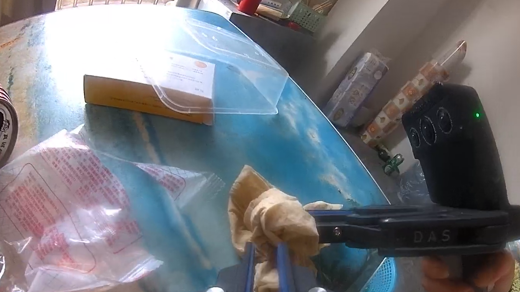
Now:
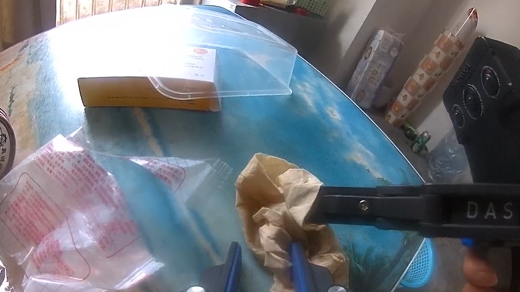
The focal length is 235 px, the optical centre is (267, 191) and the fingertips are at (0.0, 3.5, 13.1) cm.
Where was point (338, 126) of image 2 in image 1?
[316, 148]
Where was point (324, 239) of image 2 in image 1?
[299, 249]
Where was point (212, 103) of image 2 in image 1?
[206, 118]
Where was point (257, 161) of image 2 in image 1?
[248, 175]
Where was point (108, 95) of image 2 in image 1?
[111, 95]
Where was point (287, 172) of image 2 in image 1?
[272, 189]
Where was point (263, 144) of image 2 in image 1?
[248, 159]
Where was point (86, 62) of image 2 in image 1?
[88, 56]
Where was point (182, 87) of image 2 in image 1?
[183, 99]
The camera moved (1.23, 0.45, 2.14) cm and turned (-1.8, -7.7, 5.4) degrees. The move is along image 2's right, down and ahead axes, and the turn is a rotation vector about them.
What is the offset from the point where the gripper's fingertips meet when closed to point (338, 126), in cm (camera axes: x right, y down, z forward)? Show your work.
Match in image 1: (316, 148)
Lens distortion: small
Without the rotation = (316, 148) rotated by (1.8, 7.7, -5.4) degrees = (346, 132)
Parallax in x = 346 - 338 = 8 px, too small to triangulate
Depth by eye: about 24.8 cm
Right of the camera: about 8.0 cm
Down from the camera: about -7.3 cm
Offset = (right, down, depth) - fingertips = (8.0, -7.3, 24.8) - (0.0, 3.5, 13.1) = (8.0, -10.8, 11.7) cm
Between the fingers? no
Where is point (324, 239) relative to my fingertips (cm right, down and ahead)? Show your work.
Match in image 1: (299, 249)
Lens distortion: too large to triangulate
Depth by eye: about 12.9 cm
Right of the camera: about 3.3 cm
Down from the camera: about 2.8 cm
Offset = (right, down, depth) - fingertips = (3.3, 2.8, 12.9) - (0.0, 3.5, 13.1) = (3.3, -0.7, -0.2) cm
Between the fingers? maybe
